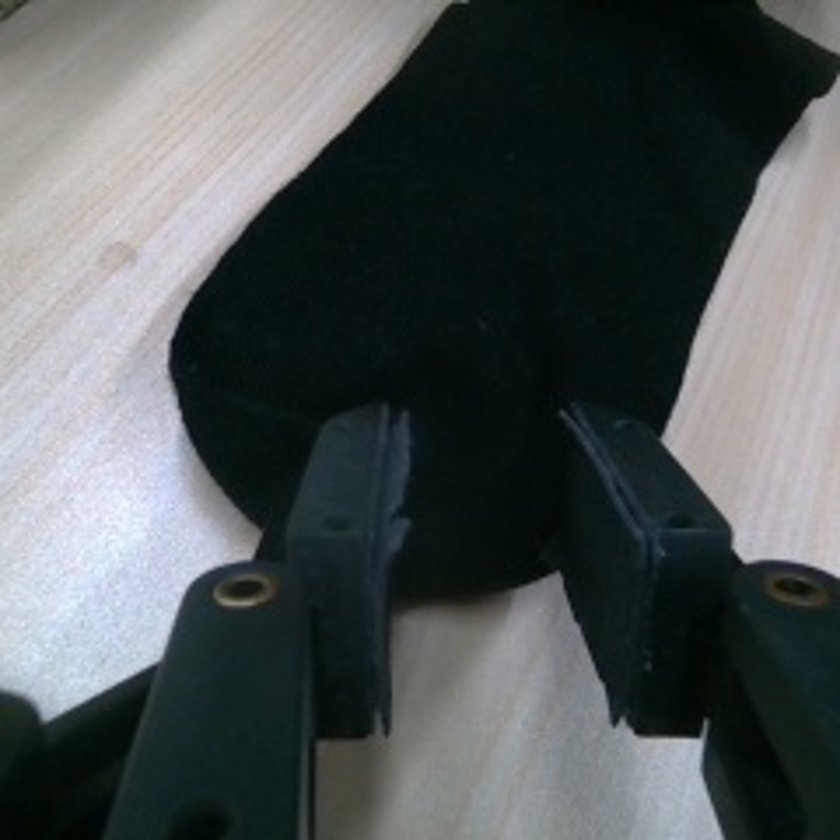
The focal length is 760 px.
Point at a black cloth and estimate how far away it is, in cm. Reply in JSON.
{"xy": [463, 278], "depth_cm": 11.6}
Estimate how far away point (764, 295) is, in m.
0.16
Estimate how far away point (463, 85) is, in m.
0.15
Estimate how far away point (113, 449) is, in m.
0.11
